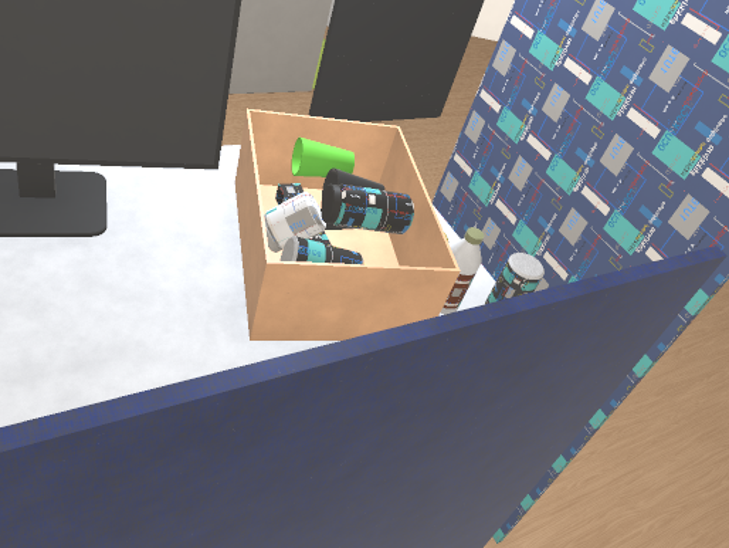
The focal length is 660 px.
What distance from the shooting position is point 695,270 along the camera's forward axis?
34.57 inches

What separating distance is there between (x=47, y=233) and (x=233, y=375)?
0.68 metres

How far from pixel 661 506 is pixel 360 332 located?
1577 mm

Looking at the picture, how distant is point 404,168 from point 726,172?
565 millimetres

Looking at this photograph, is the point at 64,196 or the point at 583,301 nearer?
the point at 583,301

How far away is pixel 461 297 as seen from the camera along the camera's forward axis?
1.17 m

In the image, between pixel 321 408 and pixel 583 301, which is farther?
pixel 583 301

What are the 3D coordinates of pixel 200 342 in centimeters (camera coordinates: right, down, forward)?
(-24.9, 10.4, 100.9)

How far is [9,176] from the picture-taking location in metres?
1.14

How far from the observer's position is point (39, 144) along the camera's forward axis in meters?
1.04

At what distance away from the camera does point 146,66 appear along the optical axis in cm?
99.5

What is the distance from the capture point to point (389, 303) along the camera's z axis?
103.8 centimetres

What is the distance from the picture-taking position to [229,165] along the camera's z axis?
1339mm

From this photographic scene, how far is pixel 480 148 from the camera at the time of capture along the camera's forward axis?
167.8 cm

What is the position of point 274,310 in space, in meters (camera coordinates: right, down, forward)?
(-0.136, 0.054, 0.997)

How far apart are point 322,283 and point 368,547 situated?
0.43 m

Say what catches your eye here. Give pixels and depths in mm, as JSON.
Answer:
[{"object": "jar", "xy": [366, 209], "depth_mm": 1061}, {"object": "can", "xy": [516, 277], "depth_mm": 1139}, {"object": "monitor", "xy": [9, 57], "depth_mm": 929}]
